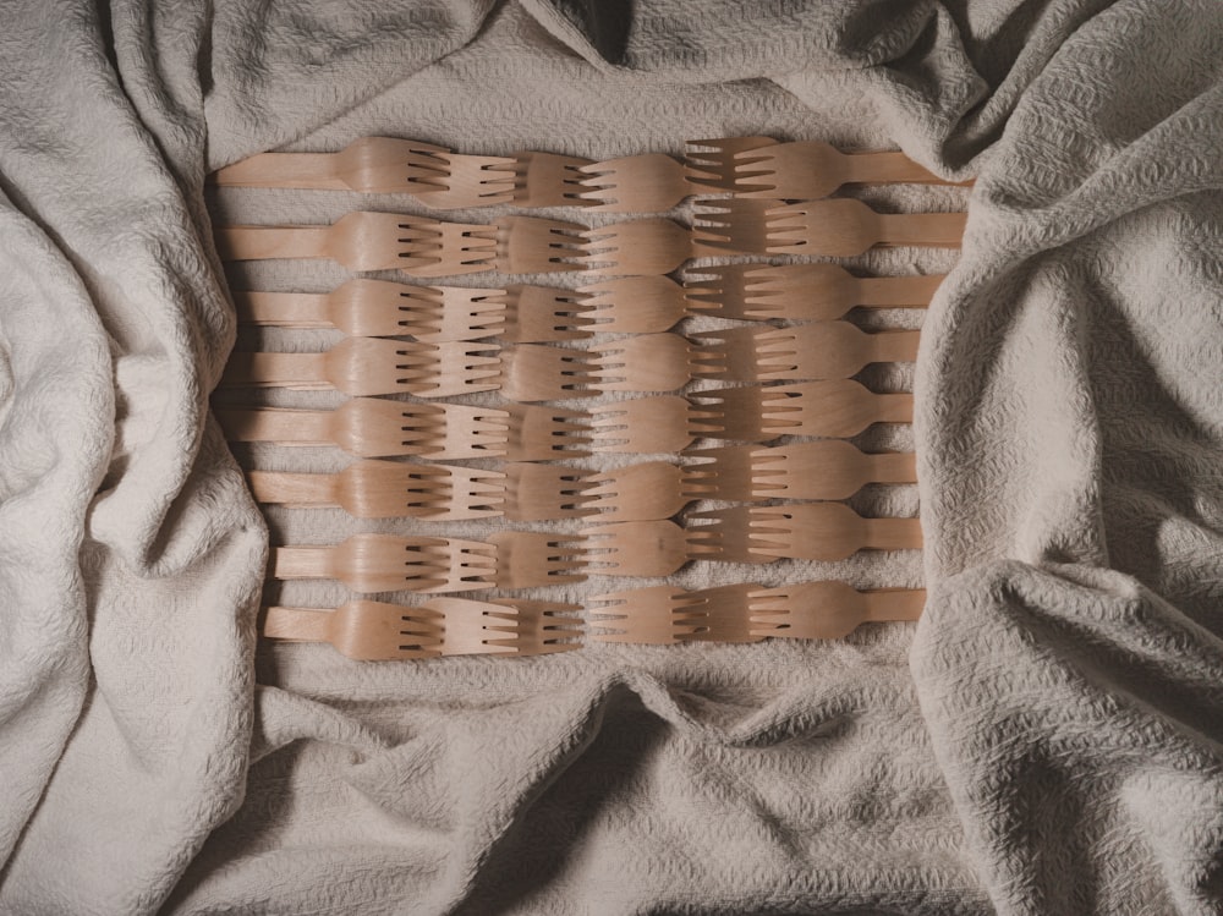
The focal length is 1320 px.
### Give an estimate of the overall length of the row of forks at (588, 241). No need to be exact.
15 inches

